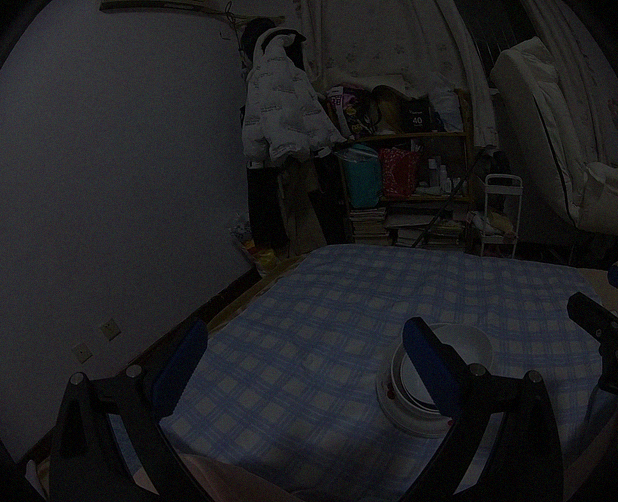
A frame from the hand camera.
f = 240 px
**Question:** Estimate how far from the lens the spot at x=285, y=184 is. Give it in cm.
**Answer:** 119.8

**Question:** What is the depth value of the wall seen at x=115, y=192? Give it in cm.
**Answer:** 79.7

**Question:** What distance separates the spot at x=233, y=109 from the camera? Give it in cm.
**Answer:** 126.8

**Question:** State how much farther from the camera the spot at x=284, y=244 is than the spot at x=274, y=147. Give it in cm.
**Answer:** 43.7

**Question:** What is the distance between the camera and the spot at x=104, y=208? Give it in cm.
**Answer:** 75.8

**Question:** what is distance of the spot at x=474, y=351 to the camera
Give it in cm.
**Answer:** 23.2

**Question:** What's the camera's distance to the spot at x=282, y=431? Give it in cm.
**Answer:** 25.5

